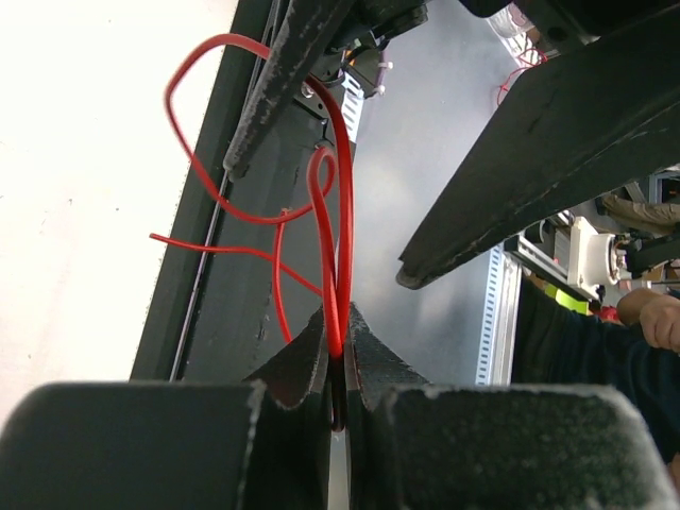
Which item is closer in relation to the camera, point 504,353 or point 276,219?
point 276,219

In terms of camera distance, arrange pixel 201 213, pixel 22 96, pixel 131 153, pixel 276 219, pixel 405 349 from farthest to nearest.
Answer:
pixel 405 349 > pixel 276 219 > pixel 201 213 > pixel 131 153 > pixel 22 96

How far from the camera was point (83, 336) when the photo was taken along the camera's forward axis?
283 mm

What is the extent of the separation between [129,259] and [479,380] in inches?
21.60

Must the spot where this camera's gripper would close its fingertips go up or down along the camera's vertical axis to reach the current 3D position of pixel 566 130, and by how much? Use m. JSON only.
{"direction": "up", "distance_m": 0.051}

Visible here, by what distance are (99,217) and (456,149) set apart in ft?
1.630

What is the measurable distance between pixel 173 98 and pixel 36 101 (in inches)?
3.67

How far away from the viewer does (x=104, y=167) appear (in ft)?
0.965

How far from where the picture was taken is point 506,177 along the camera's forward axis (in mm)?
116

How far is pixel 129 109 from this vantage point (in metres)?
0.306

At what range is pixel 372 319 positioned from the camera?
48.8cm

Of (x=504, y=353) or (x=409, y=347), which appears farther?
(x=504, y=353)

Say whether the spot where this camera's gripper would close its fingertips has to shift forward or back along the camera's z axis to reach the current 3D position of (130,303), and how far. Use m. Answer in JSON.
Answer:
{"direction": "forward", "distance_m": 0.155}

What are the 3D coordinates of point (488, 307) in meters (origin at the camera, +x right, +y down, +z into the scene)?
(0.241, 0.072, 0.679)

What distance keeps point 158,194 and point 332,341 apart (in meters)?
0.267

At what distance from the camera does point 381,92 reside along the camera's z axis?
49.4 cm

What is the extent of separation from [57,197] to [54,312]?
76 mm

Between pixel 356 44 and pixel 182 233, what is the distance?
28.8cm

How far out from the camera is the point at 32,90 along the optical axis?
0.266m

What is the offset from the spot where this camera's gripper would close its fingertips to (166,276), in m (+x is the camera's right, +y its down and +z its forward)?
(-0.133, -0.007, 0.175)

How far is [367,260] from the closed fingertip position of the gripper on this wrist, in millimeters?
334

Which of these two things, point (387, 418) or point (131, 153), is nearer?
point (387, 418)

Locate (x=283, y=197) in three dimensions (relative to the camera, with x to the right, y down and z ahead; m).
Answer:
(-0.054, -0.063, 0.398)

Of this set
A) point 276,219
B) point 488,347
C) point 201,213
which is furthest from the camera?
point 488,347

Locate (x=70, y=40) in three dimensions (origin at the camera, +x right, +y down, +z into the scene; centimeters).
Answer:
(-18.2, -15.1, 28.1)

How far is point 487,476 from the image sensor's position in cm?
3.0

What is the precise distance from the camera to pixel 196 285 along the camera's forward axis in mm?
341
